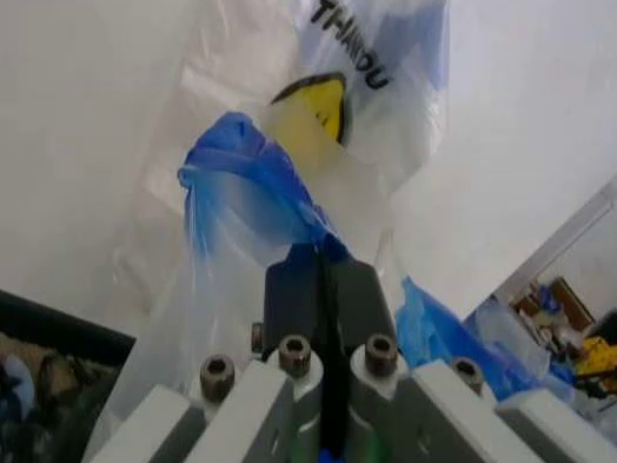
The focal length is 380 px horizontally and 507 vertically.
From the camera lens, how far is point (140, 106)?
35.9 cm

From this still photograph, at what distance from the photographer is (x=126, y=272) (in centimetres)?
34.3

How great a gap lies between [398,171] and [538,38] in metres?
0.198

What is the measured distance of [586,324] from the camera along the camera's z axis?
3564 millimetres

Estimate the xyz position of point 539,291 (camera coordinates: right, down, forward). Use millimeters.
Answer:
(2047, 403, 3488)

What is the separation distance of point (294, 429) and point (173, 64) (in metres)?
0.328

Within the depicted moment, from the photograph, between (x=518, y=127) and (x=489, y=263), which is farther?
(x=489, y=263)

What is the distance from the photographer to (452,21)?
0.419 m

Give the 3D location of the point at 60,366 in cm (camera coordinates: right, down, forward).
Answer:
(-31.1, 12.8, 45.1)

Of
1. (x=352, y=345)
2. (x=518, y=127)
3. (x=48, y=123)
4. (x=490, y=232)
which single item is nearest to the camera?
(x=352, y=345)

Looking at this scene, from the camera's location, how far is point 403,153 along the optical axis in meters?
0.440

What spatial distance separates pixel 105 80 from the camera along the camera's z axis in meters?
0.339

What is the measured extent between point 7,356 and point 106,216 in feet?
0.589

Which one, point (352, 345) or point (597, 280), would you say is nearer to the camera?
point (352, 345)

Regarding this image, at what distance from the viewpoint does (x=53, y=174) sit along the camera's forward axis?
14.36 inches

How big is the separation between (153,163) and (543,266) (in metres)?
3.542

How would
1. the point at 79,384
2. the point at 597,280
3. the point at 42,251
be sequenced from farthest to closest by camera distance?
1. the point at 597,280
2. the point at 79,384
3. the point at 42,251

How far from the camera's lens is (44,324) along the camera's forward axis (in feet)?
1.435

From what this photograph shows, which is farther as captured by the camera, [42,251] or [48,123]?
[42,251]

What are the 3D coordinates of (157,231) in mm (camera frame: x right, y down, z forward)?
(-137, 0, 338)

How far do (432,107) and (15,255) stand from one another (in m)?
0.468

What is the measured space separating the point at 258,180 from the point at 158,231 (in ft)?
0.780

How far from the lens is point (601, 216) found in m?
3.037
